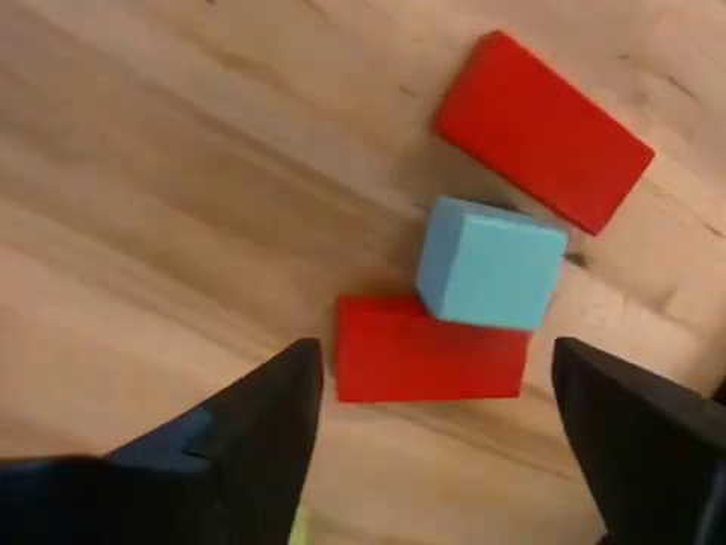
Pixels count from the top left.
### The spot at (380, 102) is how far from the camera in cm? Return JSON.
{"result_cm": 14.2}

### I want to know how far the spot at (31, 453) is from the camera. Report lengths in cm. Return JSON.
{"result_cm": 16.6}

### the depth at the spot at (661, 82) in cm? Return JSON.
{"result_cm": 14.9}

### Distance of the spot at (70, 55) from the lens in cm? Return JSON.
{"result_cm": 13.1}

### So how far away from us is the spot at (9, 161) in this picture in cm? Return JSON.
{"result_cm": 13.7}

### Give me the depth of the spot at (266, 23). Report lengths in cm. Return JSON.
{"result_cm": 13.3}

